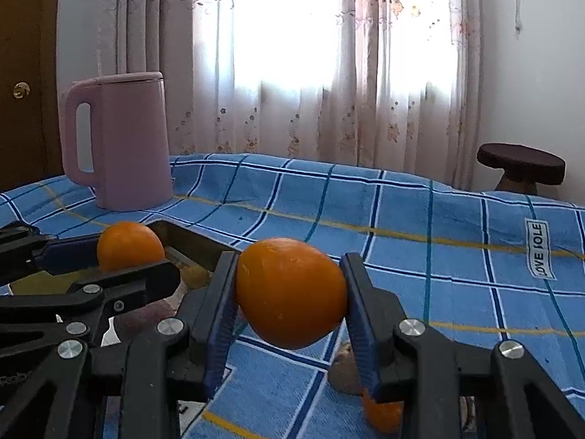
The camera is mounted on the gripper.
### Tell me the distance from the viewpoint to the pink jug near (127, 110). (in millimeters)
Its depth is about 472 mm.

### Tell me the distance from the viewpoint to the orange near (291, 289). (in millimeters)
Its depth is about 94 mm.

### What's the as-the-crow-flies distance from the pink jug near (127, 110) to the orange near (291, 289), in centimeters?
Approximately 46.7 cm.

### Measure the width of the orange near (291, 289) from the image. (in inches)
I'd say 1.3 in.

